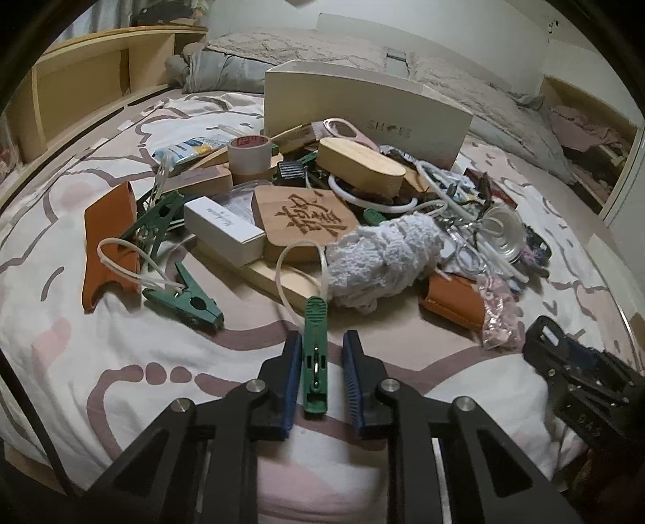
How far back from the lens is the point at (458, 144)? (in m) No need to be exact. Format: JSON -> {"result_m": 0.30}
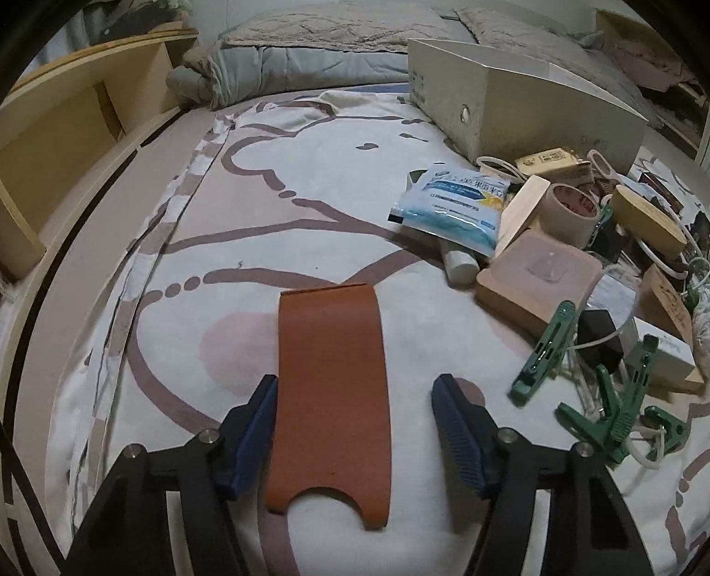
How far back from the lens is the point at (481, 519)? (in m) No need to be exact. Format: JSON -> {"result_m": 0.07}
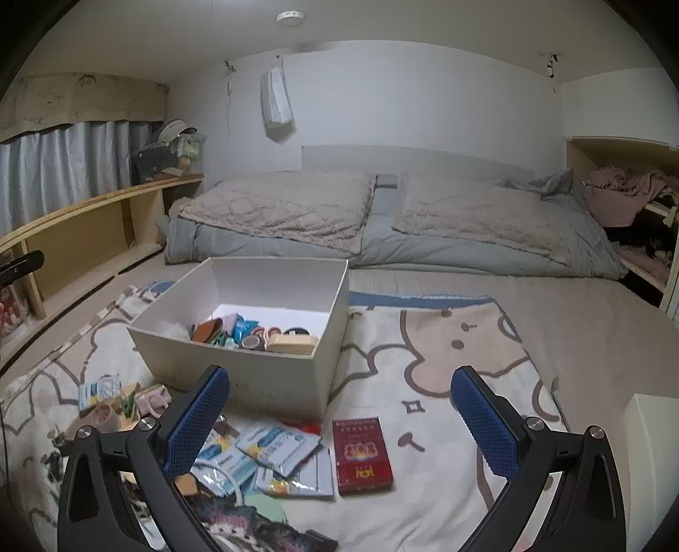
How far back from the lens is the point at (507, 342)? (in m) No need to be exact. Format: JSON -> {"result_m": 0.40}
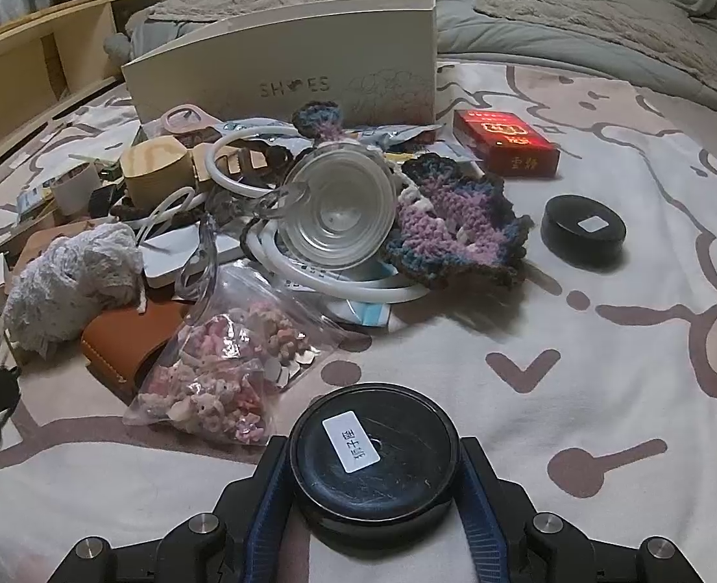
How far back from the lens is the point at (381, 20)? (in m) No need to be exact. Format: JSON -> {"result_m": 0.27}
